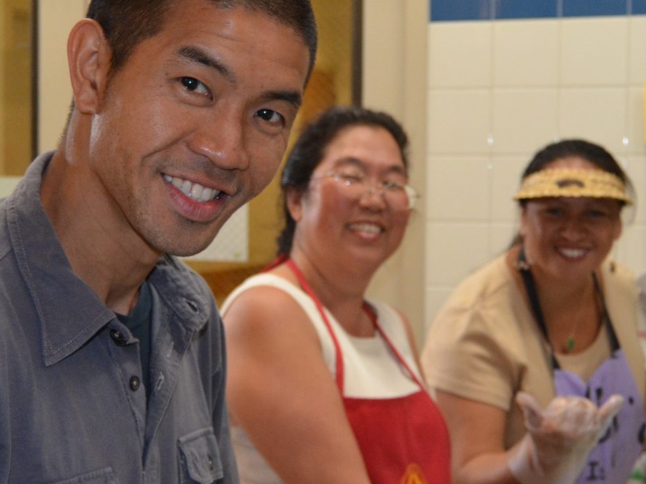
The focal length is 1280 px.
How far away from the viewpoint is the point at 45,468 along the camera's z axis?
100 centimetres

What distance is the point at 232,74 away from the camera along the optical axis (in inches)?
41.9

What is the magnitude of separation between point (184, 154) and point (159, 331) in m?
0.23

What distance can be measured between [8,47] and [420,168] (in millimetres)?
1310

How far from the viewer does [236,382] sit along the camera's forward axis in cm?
187

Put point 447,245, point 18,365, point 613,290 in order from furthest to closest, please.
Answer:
1. point 447,245
2. point 613,290
3. point 18,365

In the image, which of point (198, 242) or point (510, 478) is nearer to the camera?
point (198, 242)

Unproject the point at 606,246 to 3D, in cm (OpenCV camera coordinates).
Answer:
(54, 1, 246)

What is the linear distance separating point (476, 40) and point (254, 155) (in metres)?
2.20

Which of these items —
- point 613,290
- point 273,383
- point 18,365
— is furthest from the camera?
point 613,290

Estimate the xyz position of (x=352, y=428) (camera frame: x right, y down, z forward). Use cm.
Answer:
(5, 29, 198)

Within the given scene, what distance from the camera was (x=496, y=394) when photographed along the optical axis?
2.35 meters

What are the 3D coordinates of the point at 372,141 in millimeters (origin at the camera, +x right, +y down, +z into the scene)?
(81, -165, 2117)

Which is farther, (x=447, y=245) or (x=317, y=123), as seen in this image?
(x=447, y=245)

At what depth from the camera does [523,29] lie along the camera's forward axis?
3.17m

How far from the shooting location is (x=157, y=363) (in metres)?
1.19

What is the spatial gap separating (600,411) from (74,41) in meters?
1.27

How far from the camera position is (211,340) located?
1.40m

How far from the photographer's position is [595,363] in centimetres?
258

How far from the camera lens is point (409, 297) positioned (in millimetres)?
3285

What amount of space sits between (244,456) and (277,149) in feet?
2.93

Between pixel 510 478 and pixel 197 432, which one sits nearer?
pixel 197 432

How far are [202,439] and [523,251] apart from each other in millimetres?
1345
